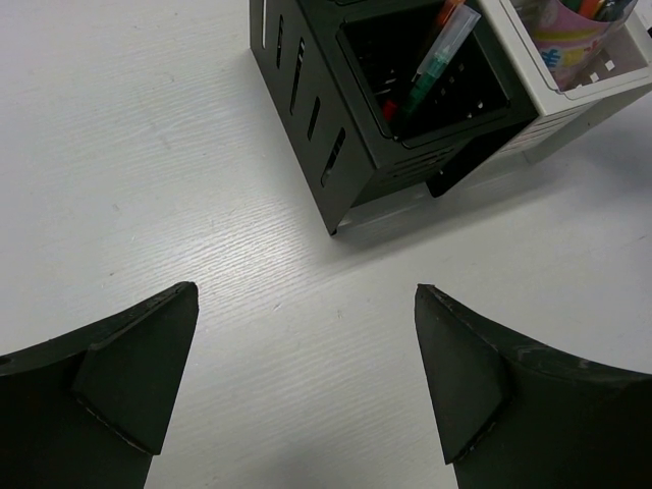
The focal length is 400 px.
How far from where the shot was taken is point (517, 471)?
7.6 centimetres

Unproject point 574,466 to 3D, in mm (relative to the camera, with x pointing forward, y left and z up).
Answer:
(61, -39, -34)

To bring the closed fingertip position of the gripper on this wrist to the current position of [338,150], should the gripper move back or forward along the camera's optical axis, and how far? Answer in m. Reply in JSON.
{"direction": "forward", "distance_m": 0.100}

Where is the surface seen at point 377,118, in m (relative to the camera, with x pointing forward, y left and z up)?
(0.213, -0.031, 0.069)

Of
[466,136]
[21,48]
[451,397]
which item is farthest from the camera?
[21,48]

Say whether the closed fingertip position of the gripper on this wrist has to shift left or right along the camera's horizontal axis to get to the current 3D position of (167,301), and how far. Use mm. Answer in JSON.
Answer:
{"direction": "left", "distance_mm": 41}

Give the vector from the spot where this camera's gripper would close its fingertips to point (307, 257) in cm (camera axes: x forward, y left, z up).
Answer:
(17.0, 0.4, 1.0)

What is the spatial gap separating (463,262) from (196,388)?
9.25 inches

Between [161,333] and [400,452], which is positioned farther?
[400,452]

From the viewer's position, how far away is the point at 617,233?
0.37 m

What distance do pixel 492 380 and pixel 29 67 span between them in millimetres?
401

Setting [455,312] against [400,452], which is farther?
[400,452]

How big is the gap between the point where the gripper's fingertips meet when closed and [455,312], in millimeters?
59

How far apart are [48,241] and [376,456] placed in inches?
11.38

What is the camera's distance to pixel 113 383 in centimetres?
9.0

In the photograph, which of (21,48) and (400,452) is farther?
(21,48)

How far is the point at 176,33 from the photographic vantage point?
1.148 ft

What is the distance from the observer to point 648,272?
0.37m

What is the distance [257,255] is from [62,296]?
0.14 m

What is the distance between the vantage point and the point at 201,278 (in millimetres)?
303

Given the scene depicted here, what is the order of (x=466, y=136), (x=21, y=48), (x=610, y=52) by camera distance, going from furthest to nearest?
(x=21, y=48) > (x=610, y=52) > (x=466, y=136)

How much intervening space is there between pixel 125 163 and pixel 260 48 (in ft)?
0.47

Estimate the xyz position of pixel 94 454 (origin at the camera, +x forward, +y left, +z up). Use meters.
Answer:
(0.083, 0.047, -0.043)

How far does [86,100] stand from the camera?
0.32 meters

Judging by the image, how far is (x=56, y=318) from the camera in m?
0.28

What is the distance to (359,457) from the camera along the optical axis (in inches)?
11.42

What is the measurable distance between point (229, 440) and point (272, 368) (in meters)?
0.06
